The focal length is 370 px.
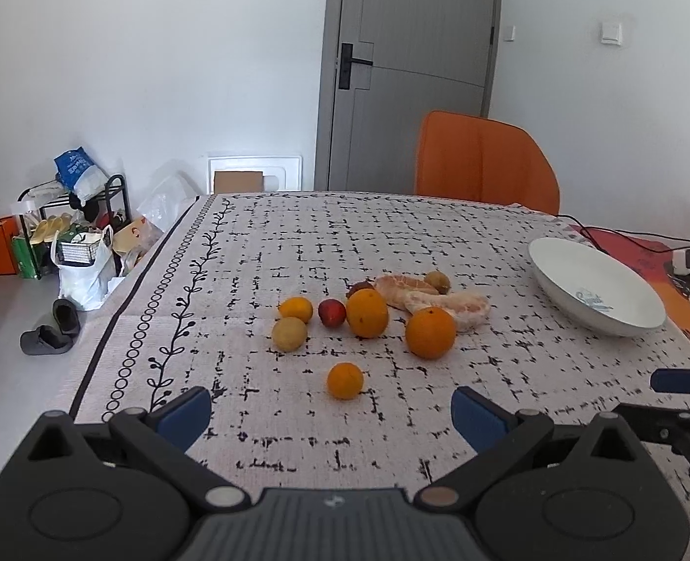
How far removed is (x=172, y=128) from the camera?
155.3 centimetres

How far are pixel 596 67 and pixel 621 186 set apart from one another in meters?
0.455

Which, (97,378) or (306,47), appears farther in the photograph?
(306,47)

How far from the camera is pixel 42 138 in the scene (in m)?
1.375

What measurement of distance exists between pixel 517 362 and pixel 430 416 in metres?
0.109

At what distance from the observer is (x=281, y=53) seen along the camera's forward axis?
1.462 meters

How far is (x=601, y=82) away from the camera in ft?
2.985

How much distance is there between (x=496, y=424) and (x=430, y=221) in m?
0.468

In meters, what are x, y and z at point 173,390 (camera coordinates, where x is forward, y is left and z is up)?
(0.227, 0.119, -0.076)

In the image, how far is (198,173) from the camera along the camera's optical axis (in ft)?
5.552

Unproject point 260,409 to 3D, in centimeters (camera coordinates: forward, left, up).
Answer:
(22.3, 5.5, -8.3)

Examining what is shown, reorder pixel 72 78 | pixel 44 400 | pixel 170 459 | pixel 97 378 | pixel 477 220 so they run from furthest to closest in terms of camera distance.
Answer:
pixel 72 78 > pixel 44 400 > pixel 477 220 > pixel 97 378 > pixel 170 459

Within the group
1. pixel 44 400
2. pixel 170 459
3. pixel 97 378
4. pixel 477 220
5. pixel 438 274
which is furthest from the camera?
pixel 44 400

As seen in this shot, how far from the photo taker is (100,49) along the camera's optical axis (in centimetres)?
124.5

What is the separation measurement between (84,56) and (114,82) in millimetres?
259

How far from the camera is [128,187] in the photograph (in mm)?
1649

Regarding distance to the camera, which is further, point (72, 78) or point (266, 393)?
point (72, 78)

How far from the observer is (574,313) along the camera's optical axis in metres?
0.331

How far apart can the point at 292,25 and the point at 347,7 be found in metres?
0.275

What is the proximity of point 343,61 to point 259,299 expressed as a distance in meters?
1.589

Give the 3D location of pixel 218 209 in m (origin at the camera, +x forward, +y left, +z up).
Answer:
(0.520, 0.189, 0.109)

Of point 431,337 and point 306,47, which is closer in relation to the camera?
point 431,337

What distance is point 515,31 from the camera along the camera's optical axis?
134.1 cm
